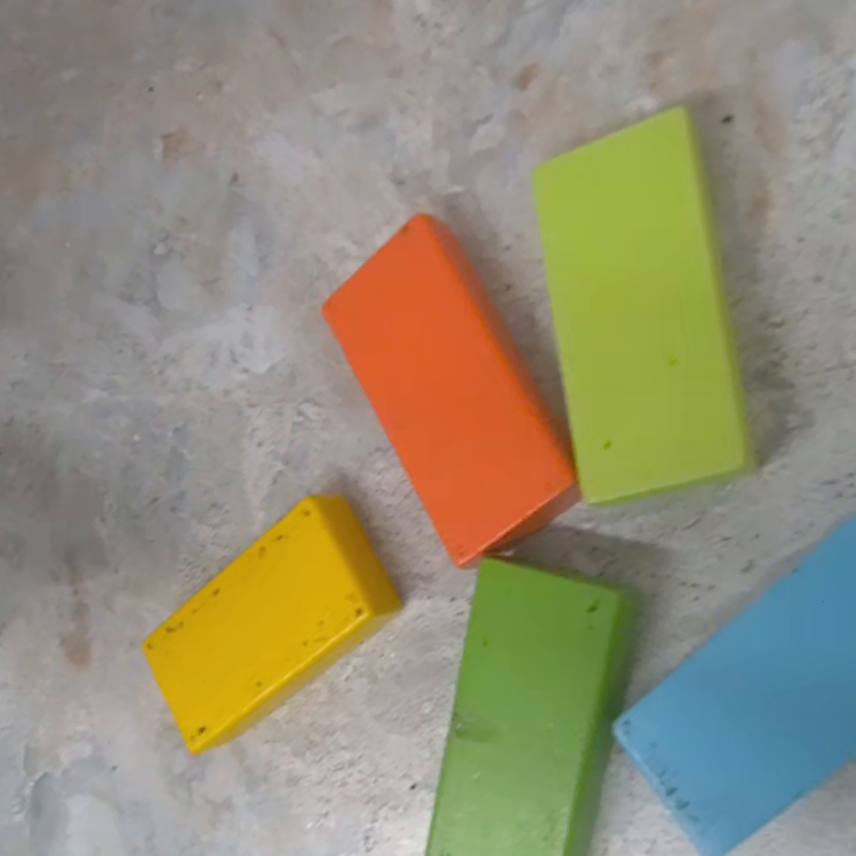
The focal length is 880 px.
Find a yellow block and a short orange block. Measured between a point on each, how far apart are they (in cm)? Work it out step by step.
Yellow block: pixel (296, 601), depth ≈ 19.3 cm
Short orange block: pixel (410, 317), depth ≈ 17.8 cm
Difference in the image plane ≈ 6.0 cm
Depth difference = 19.3 − 17.8 = 1.5 cm
Total distance = √(difference in the image plane² + depth difference²) = √(6.0² + 1.5²) = 6.2 cm
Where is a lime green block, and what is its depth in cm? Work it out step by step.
Position in the image: (647, 350)
Edges: (554, 320), (723, 291)
Size in pixels = √((723 − 554)² + (320 − 291)²) = 171 px
Real size ≈ 3.0 cm
Depth = focal length × real size ÷ size in pixels = 880 × 3.0 ÷ 171 = 15.4 cm
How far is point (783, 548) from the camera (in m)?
0.164
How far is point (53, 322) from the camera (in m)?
0.241
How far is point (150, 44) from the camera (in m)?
0.223
